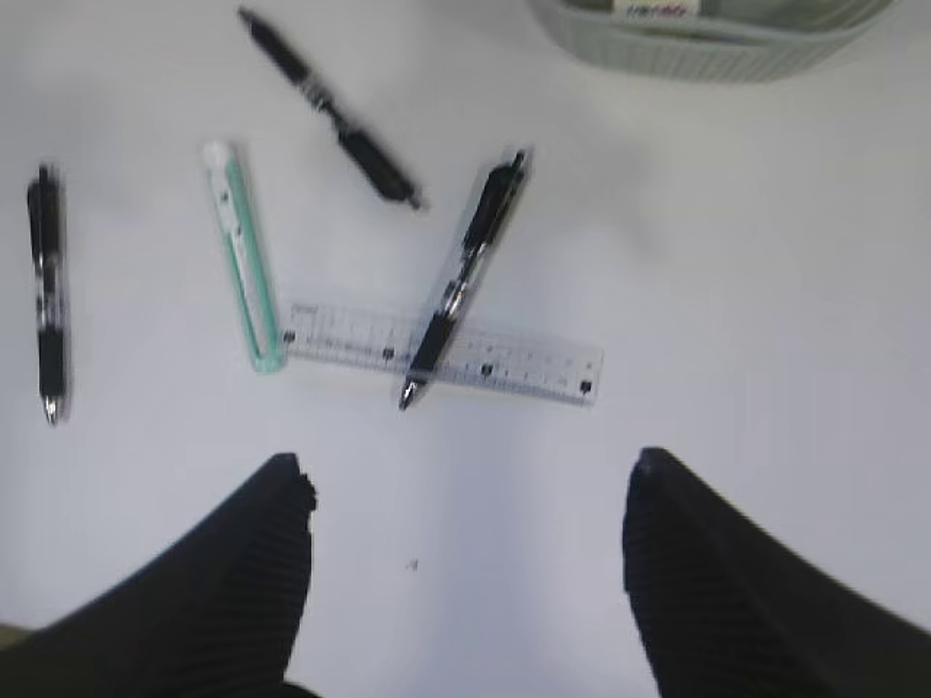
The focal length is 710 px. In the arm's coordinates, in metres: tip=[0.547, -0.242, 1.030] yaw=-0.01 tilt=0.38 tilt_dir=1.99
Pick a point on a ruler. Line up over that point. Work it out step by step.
Ruler: pixel (509, 352)
Going straight down, the gripper lands at: (532, 335)
Error right in the picture ≈ -0.011 m
Error up in the picture ≈ -0.009 m
Picture right, in the arm's axes = (cos(yaw), sin(yaw)) = (cos(-0.01), sin(-0.01)) = (1.000, -0.010)
Picture up, in the arm's axes = (-sin(yaw), cos(yaw)) = (0.010, 1.000)
Move = error right · picture right + error up · picture up = -0.011 · (1.000, -0.010) + (-0.009) · (0.010, 1.000) = (-0.011, -0.009) m
Goal = tip + move = (0.547, -0.242) + (-0.011, -0.009) = (0.536, -0.251) m
Length of the move = √((-0.011)² + (-0.009)²) = 0.014 m
Lined up already (within 0.02 m)? 0.014 < 0.02, so yes
